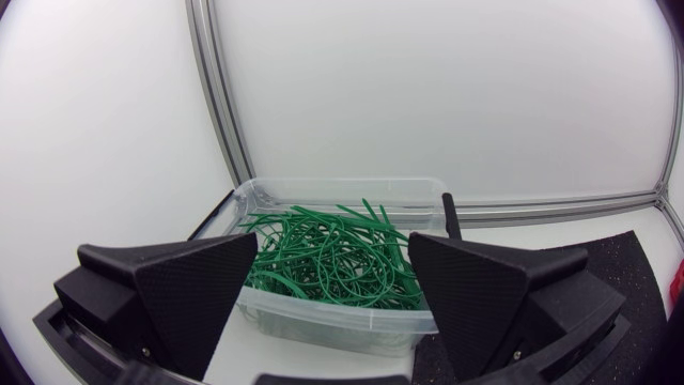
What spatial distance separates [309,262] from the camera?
23.8cm

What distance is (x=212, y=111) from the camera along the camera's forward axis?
1.396 feet

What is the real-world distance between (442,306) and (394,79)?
14.52 inches

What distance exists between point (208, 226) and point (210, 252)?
234 mm

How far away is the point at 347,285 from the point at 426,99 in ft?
1.04

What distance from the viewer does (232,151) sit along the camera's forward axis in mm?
470

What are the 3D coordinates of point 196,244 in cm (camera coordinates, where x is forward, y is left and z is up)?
(6.8, 4.4, -2.3)

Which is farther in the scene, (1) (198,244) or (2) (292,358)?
(2) (292,358)

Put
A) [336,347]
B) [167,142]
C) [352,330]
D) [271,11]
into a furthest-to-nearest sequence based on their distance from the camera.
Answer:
[271,11] > [167,142] > [336,347] > [352,330]

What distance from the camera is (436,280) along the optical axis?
3.16 inches

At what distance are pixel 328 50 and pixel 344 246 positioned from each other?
31.3cm

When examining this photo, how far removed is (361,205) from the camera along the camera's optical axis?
0.31 metres

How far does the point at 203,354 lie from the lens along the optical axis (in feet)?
0.18

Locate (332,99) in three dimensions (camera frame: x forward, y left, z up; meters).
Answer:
(0.418, -0.002, 0.132)

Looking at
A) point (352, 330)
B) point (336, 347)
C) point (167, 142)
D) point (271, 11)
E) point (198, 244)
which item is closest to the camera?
point (198, 244)

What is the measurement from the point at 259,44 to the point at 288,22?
0.07 metres

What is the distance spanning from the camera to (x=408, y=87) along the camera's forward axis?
0.37 m

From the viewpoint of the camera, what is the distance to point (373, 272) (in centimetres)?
22.8

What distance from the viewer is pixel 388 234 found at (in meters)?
0.27

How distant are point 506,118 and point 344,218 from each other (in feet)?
1.11

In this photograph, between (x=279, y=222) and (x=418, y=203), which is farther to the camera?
(x=279, y=222)

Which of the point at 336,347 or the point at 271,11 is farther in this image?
the point at 271,11

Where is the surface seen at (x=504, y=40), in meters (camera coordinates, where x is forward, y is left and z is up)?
(0.279, -0.286, 0.222)
